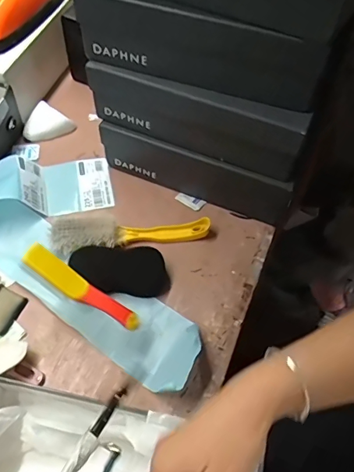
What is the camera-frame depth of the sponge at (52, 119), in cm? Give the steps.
Edges: (36, 105), (73, 131)
Real size parallel to the image plane ~ 7.7 cm
Apparent size = sqrt((73 - 36)**2 + (131 - 105)**2) = 45 px
Focal length ~ 440 px
Depth = focal length * real size / apparent size = 440 * 7.7 / 45 = 75.3 cm
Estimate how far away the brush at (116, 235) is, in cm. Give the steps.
Edges: (50, 238), (210, 219)
Real size parallel to the image plane ~ 23.5 cm
Apparent size = sqrt((210 - 50)**2 + (238 - 219)**2) = 161 px
Depth = focal length * real size / apparent size = 440 * 23.5 / 161 = 64.2 cm
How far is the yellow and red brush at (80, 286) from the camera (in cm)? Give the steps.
Edges: (27, 251), (135, 329)
Real size parallel to the image plane ~ 15.9 cm
Apparent size = sqrt((135 - 27)**2 + (329 - 251)**2) = 133 px
Depth = focal length * real size / apparent size = 440 * 15.9 / 133 = 52.6 cm
